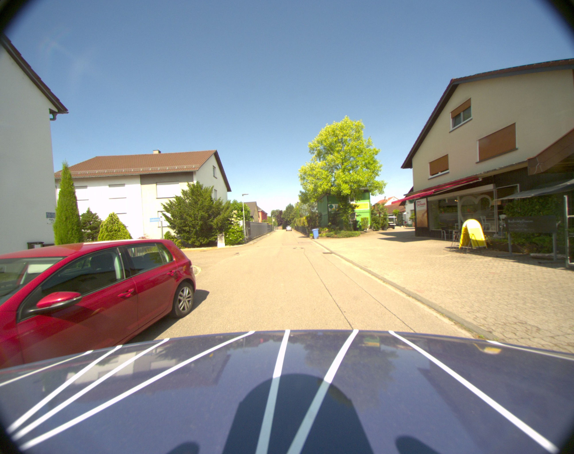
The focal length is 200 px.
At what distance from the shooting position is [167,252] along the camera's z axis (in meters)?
3.83

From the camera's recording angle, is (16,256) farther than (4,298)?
Yes

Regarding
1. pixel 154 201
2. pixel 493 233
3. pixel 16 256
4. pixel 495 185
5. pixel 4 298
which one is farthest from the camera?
pixel 154 201

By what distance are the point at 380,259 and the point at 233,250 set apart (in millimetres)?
10529

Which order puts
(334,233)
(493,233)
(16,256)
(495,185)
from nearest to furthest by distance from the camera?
1. (16,256)
2. (495,185)
3. (493,233)
4. (334,233)

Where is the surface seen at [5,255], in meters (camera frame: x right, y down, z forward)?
(-8.49, 0.78, 6.05)

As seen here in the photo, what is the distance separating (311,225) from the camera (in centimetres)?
2859

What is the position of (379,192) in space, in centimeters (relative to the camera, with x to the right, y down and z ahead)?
(973, -387, 2152)

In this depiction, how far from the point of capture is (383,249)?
12.8 m

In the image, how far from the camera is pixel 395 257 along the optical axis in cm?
969

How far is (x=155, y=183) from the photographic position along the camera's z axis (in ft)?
62.7

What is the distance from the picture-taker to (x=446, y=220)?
15.3m

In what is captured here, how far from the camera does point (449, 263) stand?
7.81 meters

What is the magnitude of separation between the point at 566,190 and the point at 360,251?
8.07 meters

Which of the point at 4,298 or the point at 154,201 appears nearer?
the point at 4,298

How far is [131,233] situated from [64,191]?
18174 millimetres

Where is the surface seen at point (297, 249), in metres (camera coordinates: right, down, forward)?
(0.72, 1.48, 14.93)

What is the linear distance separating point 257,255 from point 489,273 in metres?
9.83

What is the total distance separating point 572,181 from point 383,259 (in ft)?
23.5

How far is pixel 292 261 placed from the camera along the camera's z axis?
9.62m

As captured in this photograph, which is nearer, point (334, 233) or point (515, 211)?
point (515, 211)

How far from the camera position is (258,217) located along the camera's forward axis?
167 ft

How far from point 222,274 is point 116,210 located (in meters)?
18.2
